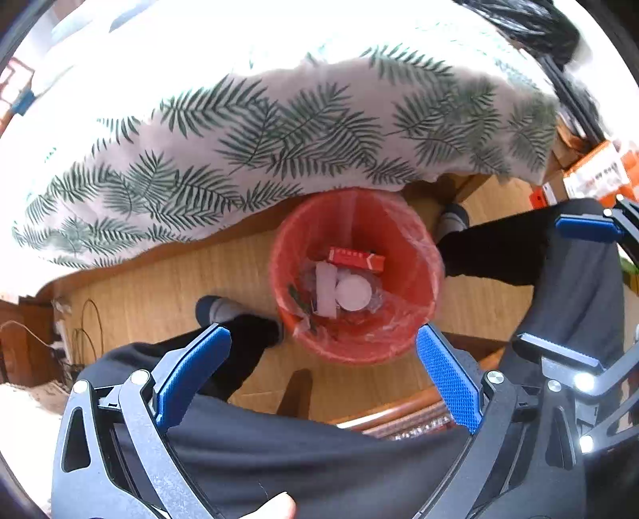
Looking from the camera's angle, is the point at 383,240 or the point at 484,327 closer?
the point at 383,240

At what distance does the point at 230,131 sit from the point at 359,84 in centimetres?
14.5

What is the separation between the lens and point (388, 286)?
580mm

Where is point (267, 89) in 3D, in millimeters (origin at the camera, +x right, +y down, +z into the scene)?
(-48, -164, 191)

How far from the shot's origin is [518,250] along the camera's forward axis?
1.125 ft

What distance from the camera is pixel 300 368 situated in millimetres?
653

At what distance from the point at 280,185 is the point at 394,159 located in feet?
0.592

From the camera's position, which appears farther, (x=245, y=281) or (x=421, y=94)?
(x=245, y=281)

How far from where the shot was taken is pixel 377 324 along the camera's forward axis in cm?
45.3

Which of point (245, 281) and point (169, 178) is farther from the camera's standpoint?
point (245, 281)

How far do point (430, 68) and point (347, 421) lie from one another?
15.64 inches

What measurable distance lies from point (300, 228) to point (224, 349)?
1.178 feet

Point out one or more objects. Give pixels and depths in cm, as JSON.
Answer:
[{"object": "fern-print cloth", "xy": [279, 132], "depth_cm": 24.8}, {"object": "red trash bin", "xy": [411, 239], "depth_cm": 41.8}, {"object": "round white lid", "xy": [355, 293], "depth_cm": 59.7}, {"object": "red box", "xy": [357, 258], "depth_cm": 59.7}]

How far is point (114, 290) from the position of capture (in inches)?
27.71

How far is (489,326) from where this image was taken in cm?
65.8

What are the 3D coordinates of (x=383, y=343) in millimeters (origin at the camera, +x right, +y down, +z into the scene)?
(115, 144, 400)

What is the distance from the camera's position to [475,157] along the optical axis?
1.143 ft

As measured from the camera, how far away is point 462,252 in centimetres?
50.9
